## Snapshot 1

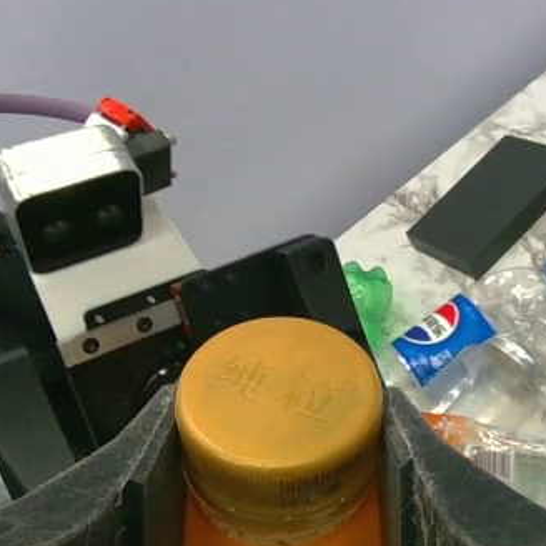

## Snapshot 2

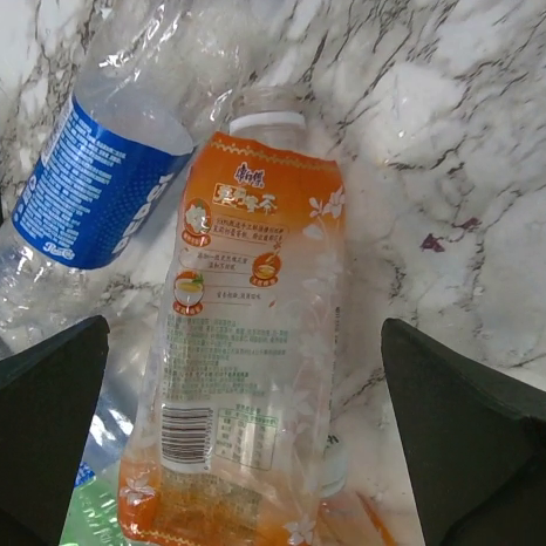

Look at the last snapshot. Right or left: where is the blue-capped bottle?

left

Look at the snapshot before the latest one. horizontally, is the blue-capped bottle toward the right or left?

right

